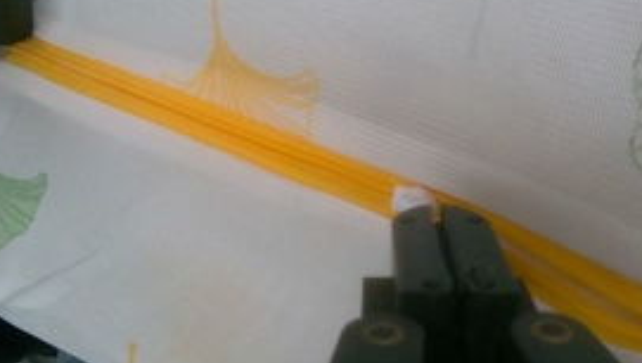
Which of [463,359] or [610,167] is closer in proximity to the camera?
[463,359]

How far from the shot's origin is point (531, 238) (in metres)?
0.11

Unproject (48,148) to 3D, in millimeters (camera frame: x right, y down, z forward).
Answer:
(-88, -10, 182)

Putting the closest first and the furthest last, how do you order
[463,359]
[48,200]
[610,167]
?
[463,359], [610,167], [48,200]

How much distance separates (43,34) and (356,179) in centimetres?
12.5

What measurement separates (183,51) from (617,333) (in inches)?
5.28

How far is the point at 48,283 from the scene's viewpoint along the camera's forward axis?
0.18m

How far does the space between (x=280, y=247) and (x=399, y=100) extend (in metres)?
0.05

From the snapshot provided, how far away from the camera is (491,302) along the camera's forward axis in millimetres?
70

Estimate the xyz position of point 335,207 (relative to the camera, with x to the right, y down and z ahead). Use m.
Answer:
(0.004, 0.007, 0.133)

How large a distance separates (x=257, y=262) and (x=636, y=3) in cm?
11.0

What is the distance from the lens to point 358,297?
0.422 feet

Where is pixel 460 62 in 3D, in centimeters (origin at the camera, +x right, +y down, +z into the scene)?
(3.1, -2.6, 11.3)

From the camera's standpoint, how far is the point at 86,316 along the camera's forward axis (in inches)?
6.74

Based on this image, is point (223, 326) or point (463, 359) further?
point (223, 326)

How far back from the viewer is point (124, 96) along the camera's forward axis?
16.8 cm

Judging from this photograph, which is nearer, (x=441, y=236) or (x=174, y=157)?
(x=441, y=236)

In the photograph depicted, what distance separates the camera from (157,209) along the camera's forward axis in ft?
0.53

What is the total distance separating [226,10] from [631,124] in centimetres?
10.6

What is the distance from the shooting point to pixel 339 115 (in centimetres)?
13.0

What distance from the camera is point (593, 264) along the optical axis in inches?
4.02

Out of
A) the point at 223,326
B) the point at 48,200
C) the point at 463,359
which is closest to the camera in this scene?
the point at 463,359

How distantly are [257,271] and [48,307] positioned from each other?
0.08m
